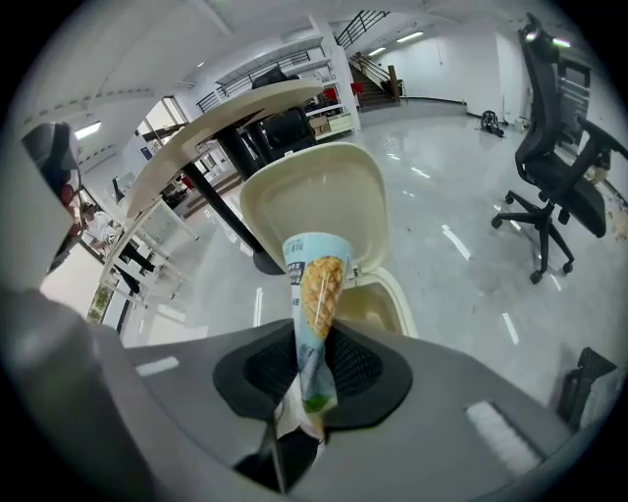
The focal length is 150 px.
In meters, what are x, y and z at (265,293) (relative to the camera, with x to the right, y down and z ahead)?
(-0.314, 0.280, 0.823)

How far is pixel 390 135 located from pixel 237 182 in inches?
111.89

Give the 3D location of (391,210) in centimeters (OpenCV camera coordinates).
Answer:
(48.1, -24.0, 91.5)

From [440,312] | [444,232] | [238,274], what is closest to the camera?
[440,312]

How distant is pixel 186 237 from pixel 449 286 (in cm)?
305.4

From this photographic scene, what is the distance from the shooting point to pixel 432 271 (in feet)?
1.963

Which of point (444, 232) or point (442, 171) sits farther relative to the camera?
point (442, 171)

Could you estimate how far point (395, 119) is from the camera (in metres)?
2.568

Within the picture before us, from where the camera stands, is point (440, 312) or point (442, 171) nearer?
point (440, 312)

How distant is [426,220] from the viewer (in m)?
0.777

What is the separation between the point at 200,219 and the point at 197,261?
51.68 inches

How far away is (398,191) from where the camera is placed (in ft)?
3.324

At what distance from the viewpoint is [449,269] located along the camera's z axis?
0.567 m

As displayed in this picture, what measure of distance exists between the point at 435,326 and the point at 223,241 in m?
1.754

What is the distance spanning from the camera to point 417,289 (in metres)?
0.577

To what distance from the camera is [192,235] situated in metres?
1.670

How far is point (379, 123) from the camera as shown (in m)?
2.612

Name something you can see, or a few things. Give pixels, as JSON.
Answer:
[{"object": "light-blue ice-cream cone wrapper", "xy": [316, 295]}]
